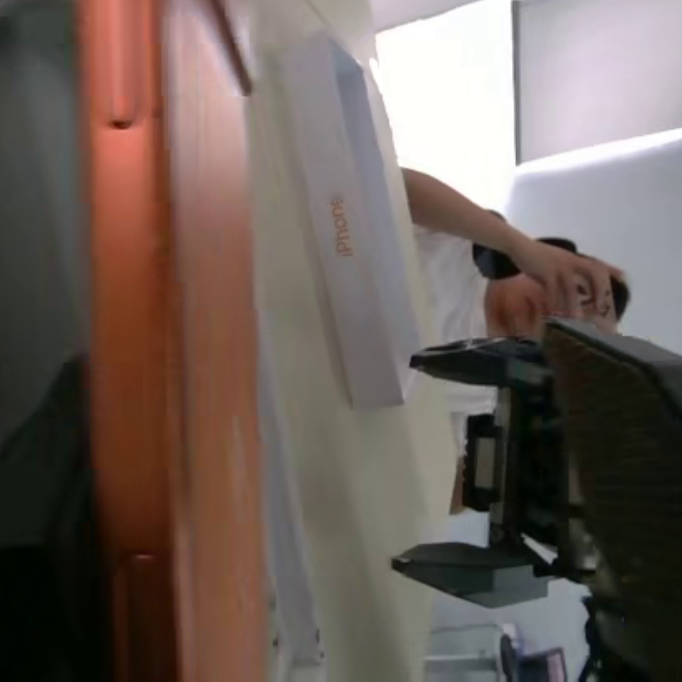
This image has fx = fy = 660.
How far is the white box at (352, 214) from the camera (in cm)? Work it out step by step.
Physical span ≈ 18.9 cm
Edge pixels: (313, 35), (394, 405)
Apparent span = √((394 - 313)² + (405 - 35)²) = 379 px
Distance = focal length · physical span / apparent span = 660 · 18.9 / 379 = 32.9 cm
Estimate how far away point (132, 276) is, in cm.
6.2
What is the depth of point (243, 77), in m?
0.136
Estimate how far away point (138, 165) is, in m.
0.062
